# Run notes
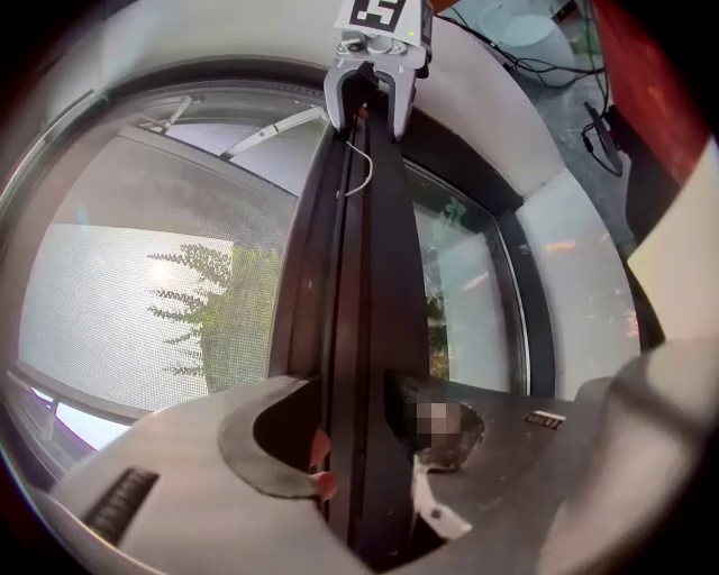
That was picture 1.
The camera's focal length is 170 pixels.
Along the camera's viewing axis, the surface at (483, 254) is 59.5 centimetres out.
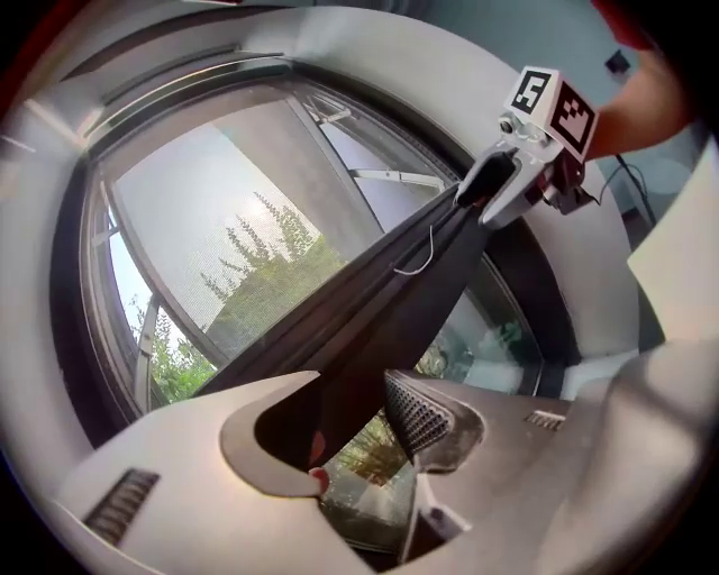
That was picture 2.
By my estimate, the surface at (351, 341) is 15.3 centimetres from the camera.
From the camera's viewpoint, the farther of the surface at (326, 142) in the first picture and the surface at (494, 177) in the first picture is the surface at (494, 177) in the first picture.
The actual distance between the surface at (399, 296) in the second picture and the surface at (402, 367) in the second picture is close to 7.7 centimetres.
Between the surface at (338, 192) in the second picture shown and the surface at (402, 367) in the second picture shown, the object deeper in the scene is the surface at (338, 192) in the second picture shown.
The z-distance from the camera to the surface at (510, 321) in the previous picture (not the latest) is 48.5 centimetres.
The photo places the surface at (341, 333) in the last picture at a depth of 15.3 centimetres.
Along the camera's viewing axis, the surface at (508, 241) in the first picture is 50.7 centimetres out.
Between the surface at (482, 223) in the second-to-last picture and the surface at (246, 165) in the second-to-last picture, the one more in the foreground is the surface at (246, 165) in the second-to-last picture.
